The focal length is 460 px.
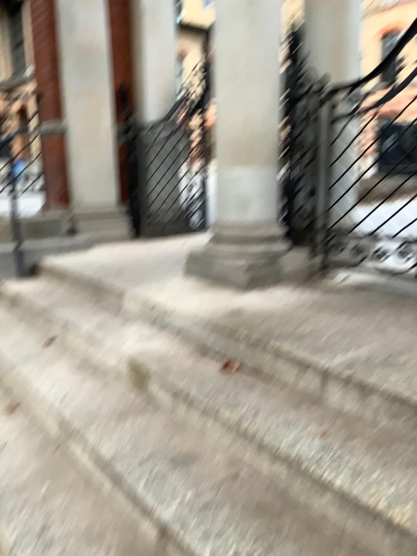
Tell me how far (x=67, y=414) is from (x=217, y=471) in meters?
0.71

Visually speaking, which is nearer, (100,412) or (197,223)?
(100,412)

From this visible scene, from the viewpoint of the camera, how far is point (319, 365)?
5.30 ft

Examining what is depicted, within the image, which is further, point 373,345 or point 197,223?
point 197,223

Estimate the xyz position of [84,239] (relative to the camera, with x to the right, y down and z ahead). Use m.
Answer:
(-1.14, -0.30, 4.27)

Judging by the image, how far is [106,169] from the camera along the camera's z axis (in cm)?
441

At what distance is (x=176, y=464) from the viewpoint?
153cm

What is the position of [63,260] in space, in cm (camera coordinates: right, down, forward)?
(-117, -9, 373)

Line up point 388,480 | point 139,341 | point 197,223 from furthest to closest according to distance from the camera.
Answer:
1. point 197,223
2. point 139,341
3. point 388,480

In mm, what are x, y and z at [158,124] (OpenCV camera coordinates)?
(-497, -1502, 4691)

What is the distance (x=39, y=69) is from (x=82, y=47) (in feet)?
1.58

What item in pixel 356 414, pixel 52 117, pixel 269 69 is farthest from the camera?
pixel 52 117

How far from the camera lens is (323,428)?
4.87 feet

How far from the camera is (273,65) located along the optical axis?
2549 mm

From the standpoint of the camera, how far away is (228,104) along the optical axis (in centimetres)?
256

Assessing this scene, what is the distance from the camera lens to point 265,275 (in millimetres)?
2668

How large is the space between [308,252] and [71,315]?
154cm

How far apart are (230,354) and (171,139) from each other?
130 inches

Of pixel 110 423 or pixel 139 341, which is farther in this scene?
pixel 139 341

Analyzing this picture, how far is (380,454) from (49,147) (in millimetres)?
3963

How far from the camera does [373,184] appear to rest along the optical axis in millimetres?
2523

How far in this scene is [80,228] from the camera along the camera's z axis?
430 cm

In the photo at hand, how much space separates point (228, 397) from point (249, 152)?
1.45 m
